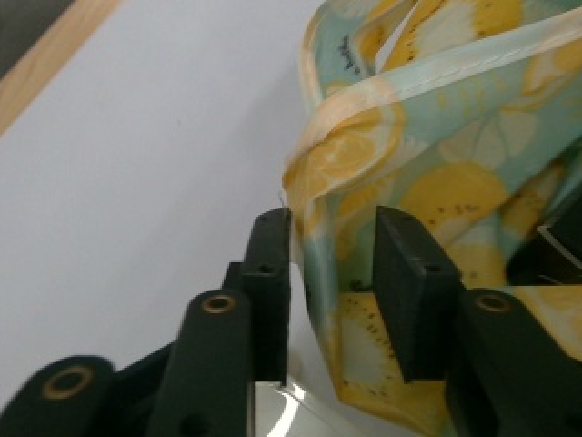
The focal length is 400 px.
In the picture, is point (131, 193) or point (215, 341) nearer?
point (215, 341)

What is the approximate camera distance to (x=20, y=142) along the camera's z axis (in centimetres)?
25.9

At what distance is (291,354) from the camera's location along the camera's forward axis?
170mm

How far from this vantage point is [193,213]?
0.207m

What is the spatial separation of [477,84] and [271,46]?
0.551 feet

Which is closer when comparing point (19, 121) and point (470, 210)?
point (470, 210)

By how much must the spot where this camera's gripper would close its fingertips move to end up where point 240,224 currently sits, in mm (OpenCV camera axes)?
(-36, -3, 86)

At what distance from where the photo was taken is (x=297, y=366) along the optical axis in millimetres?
168

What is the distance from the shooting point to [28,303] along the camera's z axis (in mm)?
213

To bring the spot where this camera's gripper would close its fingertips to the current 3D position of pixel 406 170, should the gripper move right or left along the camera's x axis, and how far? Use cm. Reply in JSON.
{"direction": "right", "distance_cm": 2.0}

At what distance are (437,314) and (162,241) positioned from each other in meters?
0.162

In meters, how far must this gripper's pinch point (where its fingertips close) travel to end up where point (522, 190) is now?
0.058

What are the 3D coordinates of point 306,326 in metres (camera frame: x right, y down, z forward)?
(0.007, 0.047, 0.173)

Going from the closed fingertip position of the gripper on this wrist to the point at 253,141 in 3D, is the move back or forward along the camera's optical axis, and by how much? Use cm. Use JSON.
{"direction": "forward", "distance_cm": 10.1}

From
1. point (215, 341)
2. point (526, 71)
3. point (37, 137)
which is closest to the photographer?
point (215, 341)

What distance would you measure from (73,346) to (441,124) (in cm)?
19.9

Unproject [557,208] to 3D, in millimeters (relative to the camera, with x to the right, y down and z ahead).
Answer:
(81, -3, 119)

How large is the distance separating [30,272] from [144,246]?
0.073 meters

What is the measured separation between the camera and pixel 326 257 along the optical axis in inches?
3.77

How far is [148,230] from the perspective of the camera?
210 mm

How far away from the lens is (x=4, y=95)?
0.311m

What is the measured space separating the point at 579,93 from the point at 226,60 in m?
0.191

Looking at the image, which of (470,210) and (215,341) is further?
(470,210)

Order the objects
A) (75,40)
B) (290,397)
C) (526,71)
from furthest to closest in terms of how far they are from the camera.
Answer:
(75,40), (290,397), (526,71)

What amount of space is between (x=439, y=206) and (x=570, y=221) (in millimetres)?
39

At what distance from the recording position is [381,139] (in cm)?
9.4

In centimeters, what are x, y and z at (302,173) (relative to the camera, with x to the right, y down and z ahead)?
(0.3, -1.1, 9.9)
